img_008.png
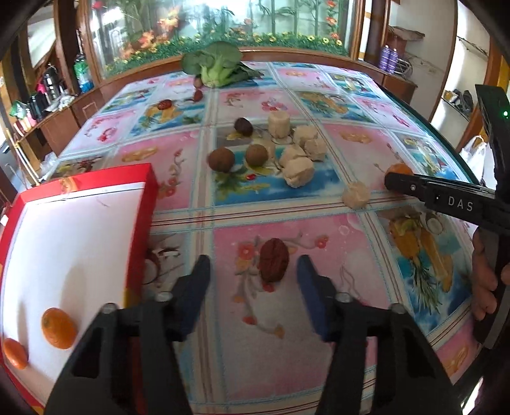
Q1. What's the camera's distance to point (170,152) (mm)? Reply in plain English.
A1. Around 209 mm.

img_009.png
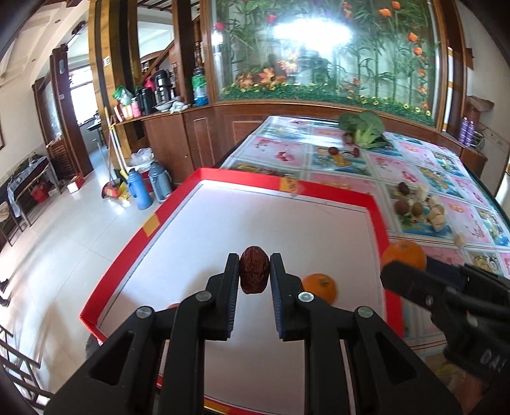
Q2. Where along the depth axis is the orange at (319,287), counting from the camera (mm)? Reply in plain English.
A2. About 136 mm from the camera.

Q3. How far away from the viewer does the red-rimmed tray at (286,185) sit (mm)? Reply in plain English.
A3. Around 264 mm.

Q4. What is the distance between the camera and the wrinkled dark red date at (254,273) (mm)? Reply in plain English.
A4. It's 112 mm away.

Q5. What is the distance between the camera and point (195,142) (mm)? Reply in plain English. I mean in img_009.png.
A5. 1412 mm.

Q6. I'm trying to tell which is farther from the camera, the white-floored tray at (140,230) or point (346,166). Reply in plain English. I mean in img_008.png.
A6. I'd go with point (346,166).

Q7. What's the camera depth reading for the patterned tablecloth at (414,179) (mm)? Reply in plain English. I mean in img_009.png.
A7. 318 mm.

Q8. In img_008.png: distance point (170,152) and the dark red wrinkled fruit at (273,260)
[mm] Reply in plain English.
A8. They're about 172 mm apart.

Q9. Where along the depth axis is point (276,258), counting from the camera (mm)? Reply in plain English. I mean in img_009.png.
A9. Looks like 108 mm.

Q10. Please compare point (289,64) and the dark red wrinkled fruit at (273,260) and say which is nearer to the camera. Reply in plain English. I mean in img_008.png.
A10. That's the dark red wrinkled fruit at (273,260).

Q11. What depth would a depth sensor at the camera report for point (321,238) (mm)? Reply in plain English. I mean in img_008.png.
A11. 144 mm from the camera.

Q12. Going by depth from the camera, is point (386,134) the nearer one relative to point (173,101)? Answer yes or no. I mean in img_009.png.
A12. yes

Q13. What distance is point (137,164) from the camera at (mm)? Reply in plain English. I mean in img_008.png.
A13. 153 mm.

